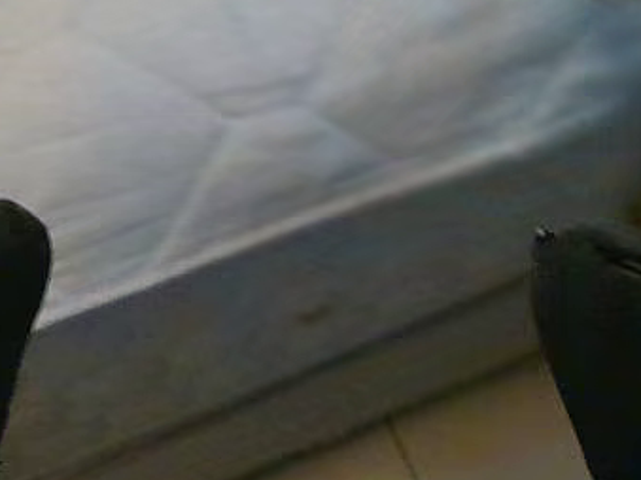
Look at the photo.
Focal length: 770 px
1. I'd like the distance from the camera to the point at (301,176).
15.3 in
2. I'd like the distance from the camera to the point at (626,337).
3.3 in
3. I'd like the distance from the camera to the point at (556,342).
3.8 in
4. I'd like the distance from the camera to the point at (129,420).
21.8 in
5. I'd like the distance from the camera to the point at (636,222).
23.4 in
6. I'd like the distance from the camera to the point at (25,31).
14.7 in
